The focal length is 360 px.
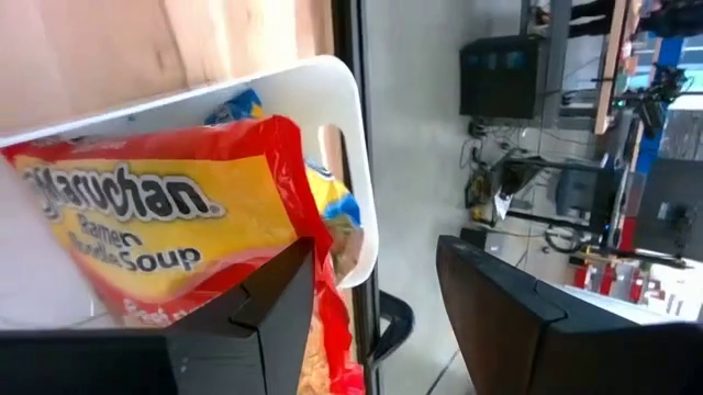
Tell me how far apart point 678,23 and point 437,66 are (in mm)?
1480

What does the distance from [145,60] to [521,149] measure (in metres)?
3.69

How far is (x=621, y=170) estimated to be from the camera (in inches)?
101.89

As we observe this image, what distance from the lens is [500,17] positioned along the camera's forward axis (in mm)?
2764

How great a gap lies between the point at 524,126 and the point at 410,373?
2004mm

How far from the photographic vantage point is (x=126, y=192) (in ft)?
0.38

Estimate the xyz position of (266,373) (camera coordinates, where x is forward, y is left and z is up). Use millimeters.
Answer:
(63, 15, -32)

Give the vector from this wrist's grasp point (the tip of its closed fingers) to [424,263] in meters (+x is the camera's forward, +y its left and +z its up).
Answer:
(2.433, -0.522, -0.465)

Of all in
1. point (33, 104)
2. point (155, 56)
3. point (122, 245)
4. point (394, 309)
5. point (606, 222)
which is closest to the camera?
point (122, 245)

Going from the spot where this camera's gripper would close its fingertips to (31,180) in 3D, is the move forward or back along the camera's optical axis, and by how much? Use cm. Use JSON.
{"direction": "forward", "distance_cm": 3.2}

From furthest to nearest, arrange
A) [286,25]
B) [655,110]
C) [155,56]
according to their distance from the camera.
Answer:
[655,110] → [286,25] → [155,56]

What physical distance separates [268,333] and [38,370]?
1.28 inches

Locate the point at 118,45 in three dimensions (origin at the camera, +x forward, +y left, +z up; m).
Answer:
(0.174, 0.114, 0.074)

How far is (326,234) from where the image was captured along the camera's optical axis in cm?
10.3

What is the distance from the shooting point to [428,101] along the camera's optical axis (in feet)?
7.16

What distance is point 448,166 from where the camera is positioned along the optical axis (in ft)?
8.39

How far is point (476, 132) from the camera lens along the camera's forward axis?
271.9 cm

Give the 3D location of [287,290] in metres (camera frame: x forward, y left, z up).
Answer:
(0.073, 0.013, -0.019)

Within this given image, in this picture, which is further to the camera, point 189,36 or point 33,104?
point 189,36

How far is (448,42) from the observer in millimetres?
2233

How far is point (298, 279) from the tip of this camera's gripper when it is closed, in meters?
0.04

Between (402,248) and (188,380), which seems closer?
(188,380)

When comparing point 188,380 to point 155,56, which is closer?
point 188,380

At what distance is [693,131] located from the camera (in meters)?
2.91

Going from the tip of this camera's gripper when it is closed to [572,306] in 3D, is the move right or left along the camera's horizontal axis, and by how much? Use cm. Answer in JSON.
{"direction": "right", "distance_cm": 2.9}

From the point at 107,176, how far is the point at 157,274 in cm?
3.9

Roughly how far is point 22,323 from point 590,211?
345.7cm
